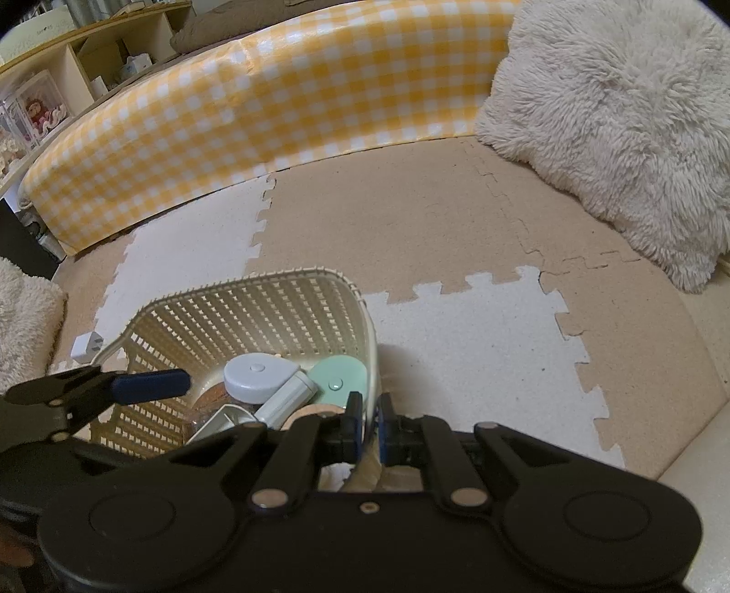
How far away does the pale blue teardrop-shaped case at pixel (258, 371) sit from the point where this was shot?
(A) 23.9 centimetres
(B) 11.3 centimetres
(A)
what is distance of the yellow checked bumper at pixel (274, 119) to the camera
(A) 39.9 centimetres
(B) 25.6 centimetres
(A)
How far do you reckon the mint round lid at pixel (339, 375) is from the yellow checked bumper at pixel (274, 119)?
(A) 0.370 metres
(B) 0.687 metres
(A)
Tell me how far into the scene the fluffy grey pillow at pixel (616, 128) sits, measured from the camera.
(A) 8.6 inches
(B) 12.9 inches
(A)
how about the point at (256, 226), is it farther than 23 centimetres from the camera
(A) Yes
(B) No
(A)
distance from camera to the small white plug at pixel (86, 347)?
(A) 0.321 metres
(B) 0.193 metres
(A)
